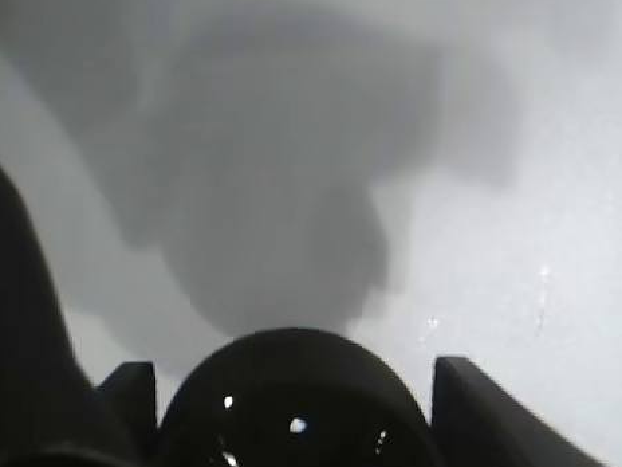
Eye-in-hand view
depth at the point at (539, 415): 181 millimeters
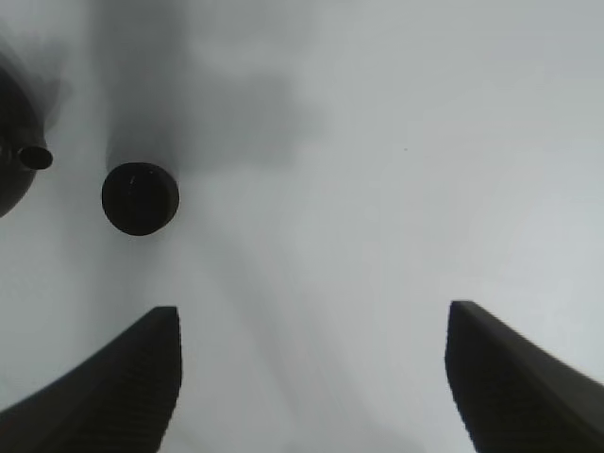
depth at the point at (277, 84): 327 millimeters
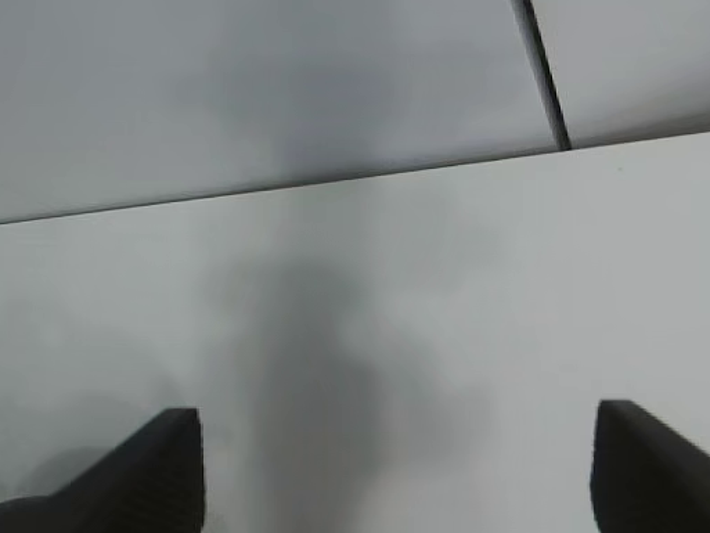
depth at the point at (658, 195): 406 millimeters
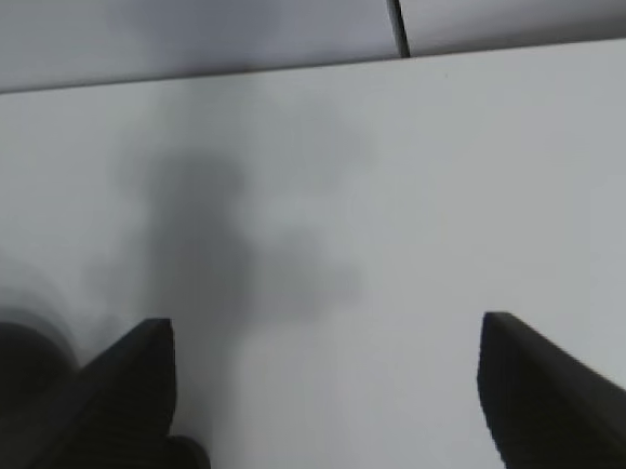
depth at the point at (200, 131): 451 millimeters
